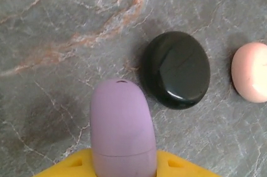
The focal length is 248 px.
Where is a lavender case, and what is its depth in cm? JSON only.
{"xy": [121, 137], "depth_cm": 6.9}
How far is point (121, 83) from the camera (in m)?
0.082
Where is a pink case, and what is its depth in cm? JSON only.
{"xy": [256, 72], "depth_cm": 18.8}
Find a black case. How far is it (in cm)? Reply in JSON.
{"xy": [176, 77], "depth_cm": 14.4}
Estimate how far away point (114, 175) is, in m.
0.068
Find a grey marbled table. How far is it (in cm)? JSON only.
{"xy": [6, 5], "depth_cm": 11.8}
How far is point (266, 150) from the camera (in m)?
0.215
